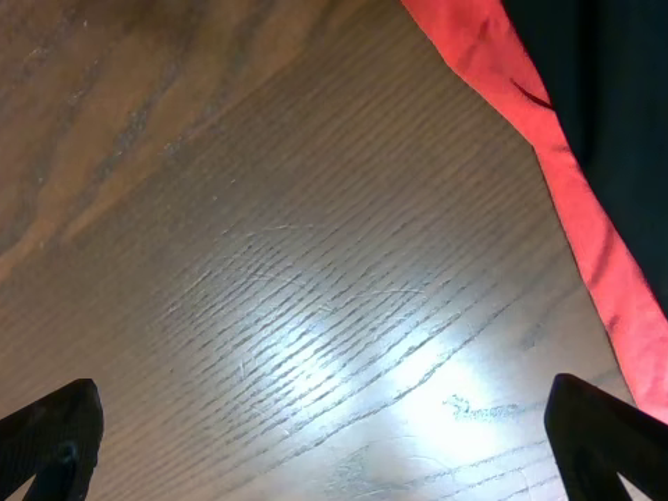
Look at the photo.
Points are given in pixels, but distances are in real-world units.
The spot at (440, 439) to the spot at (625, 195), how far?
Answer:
~15.5 centimeters.
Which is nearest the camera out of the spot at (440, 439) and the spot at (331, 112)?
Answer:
The spot at (331, 112).
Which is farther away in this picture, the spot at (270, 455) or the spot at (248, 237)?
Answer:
The spot at (270, 455).
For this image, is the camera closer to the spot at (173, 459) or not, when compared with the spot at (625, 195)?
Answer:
Nope.
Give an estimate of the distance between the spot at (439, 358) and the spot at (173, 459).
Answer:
~15.7 centimeters.
